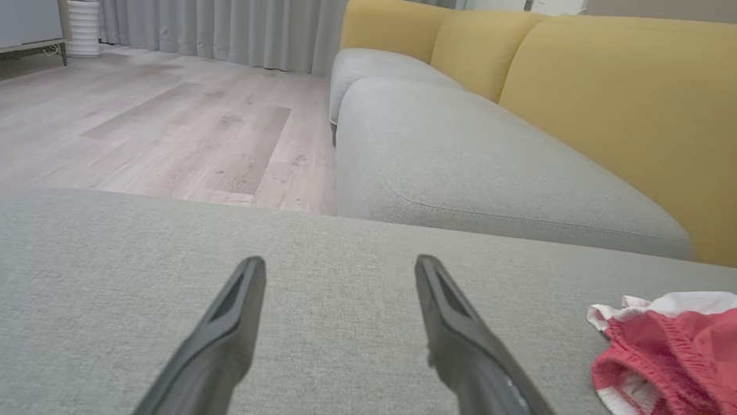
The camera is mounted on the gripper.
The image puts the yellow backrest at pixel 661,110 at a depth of 83.4 centimetres.
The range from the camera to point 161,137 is 150.8 centimetres.
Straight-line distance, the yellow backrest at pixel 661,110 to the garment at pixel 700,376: 81.9 centimetres.
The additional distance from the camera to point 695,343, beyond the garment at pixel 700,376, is 3.2 centimetres.
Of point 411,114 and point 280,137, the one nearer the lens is point 411,114.
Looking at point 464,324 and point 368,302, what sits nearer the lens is point 464,324.
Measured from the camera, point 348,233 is 37.0 centimetres away.
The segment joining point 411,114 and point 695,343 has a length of 77.2 centimetres.
